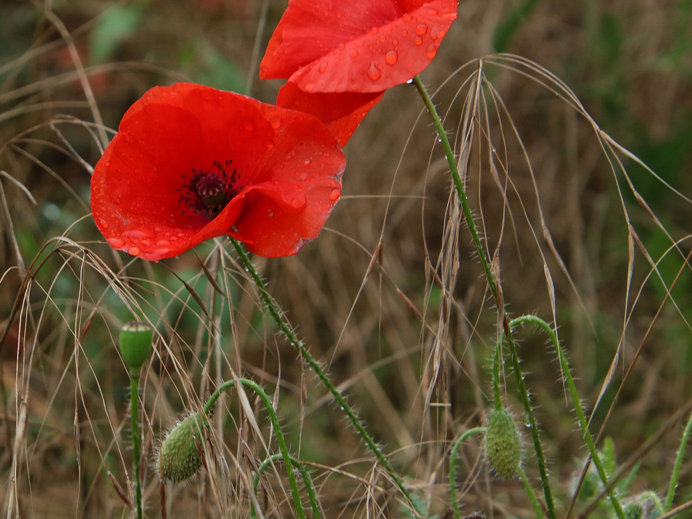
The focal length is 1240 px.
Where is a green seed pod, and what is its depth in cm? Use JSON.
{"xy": [503, 444], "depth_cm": 32.2}
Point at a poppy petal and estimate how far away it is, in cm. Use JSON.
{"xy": [368, 11], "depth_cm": 33.9}
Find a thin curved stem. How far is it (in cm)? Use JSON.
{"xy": [681, 449], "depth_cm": 33.1}
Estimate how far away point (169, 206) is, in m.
0.34
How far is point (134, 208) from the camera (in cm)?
33.5
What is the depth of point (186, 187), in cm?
34.6
